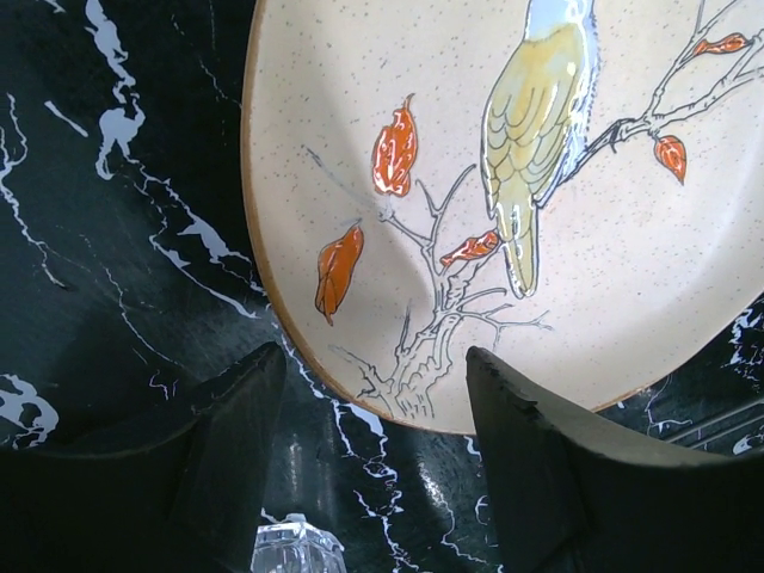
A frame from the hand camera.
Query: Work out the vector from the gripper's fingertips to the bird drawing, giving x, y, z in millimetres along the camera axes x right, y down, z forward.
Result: (49, -77, -13)
